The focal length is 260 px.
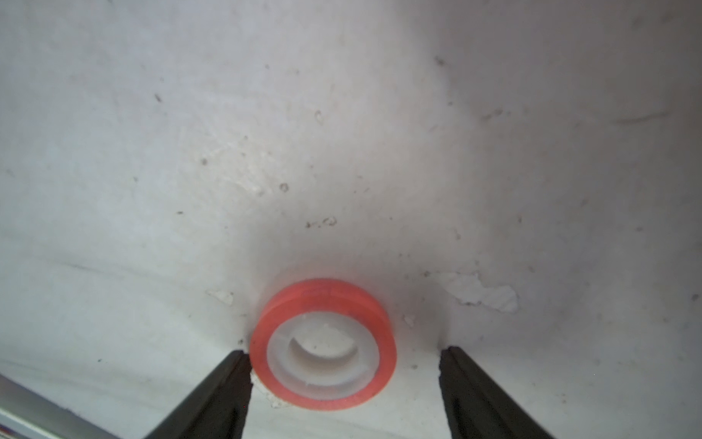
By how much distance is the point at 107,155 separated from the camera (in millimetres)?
71

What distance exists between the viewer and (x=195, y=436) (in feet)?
0.205

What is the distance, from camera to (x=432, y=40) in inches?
2.50

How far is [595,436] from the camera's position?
0.407 feet

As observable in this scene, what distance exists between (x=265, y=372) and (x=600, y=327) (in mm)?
126

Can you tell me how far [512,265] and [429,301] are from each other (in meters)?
0.029

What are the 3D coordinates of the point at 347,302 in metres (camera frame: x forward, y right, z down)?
(0.086, -0.001, 0.026)

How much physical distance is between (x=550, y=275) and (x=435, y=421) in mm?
79

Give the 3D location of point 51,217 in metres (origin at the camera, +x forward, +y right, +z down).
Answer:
(0.078, -0.094, -0.001)

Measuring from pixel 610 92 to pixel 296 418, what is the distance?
155 mm

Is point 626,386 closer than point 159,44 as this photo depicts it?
No

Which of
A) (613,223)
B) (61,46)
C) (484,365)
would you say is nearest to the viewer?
(61,46)

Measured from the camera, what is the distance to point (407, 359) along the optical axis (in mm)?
104

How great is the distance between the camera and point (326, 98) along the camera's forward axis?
6.8cm

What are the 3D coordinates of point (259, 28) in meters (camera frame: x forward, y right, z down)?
(0.061, -0.022, -0.044)

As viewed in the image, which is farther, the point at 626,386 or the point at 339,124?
the point at 626,386

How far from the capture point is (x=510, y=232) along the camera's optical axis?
0.083 m

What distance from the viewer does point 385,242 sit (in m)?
0.084

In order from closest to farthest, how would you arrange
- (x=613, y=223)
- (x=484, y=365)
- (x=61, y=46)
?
(x=61, y=46)
(x=613, y=223)
(x=484, y=365)

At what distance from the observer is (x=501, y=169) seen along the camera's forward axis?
7.6cm

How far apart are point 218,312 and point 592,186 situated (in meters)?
0.128

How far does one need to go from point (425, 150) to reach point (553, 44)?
0.037 meters

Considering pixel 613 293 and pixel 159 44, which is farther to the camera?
pixel 613 293
